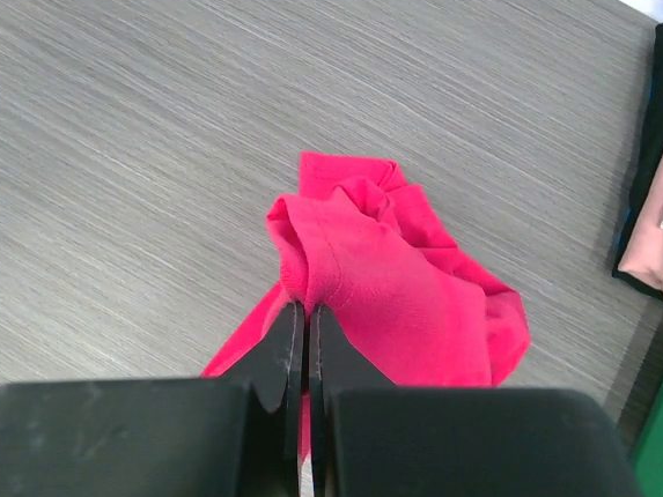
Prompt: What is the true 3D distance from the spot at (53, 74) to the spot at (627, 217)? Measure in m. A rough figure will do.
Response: 0.49m

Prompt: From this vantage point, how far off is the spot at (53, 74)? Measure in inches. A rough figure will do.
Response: 15in

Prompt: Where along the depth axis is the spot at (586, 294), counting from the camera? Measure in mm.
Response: 375mm

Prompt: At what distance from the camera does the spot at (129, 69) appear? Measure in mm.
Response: 381mm

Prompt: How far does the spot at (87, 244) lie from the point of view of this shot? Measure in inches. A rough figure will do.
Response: 14in

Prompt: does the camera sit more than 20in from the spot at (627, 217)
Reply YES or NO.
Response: NO

